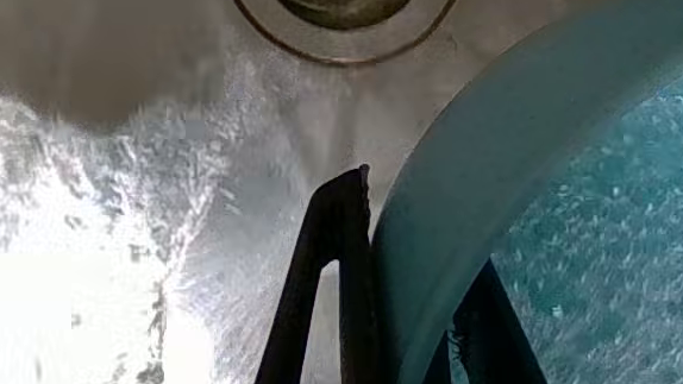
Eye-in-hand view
Query: How far away does the spot at pixel (444, 282) sit from the point where this was shot?
Result: 3.3 inches
Query: How far away does the spot at pixel (409, 57) sit from the point where this was shot?
Result: 14.1 inches
Query: How far away does the spot at pixel (180, 111) sit from the point where this was shot?
Result: 13.1 inches
Query: How far away does the spot at pixel (77, 139) sit from the point where this was shot?
Result: 12.6 inches
Query: How far away does the spot at pixel (68, 226) sit from the point where this was shot?
Result: 12.7 inches
